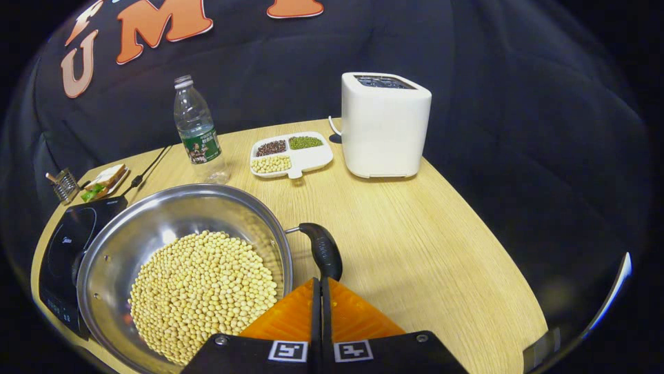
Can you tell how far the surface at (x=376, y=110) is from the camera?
0.269 m

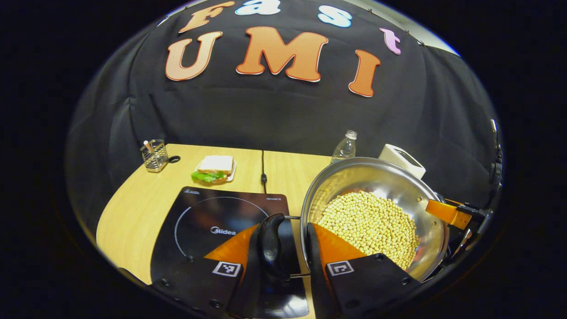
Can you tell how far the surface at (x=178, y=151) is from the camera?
0.525 m

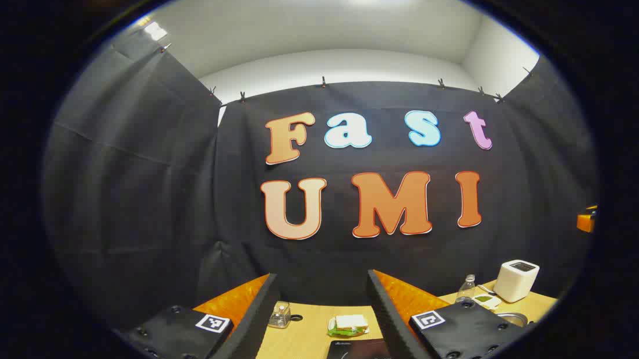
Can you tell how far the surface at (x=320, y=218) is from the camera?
0.780 m

